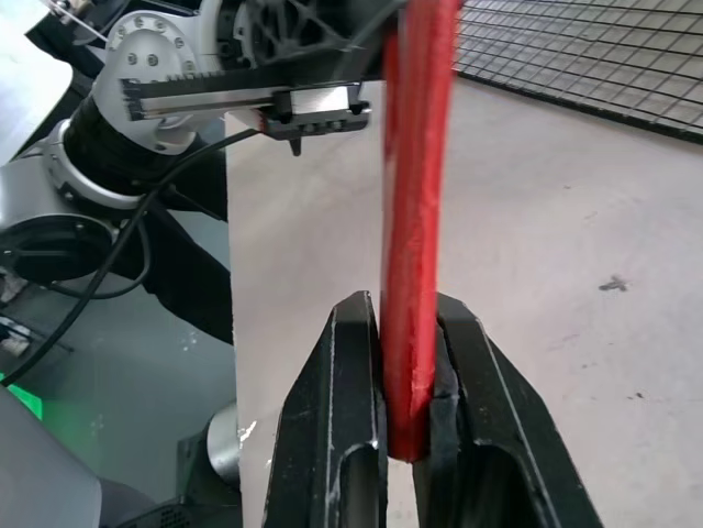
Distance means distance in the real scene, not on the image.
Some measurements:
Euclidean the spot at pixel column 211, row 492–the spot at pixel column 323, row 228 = 23.7 centimeters
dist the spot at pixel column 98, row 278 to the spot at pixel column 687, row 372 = 30.1 centimeters
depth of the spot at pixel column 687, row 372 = 13.8 centimeters
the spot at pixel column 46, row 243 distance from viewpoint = 26.6 centimeters
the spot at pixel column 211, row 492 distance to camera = 34.5 centimeters
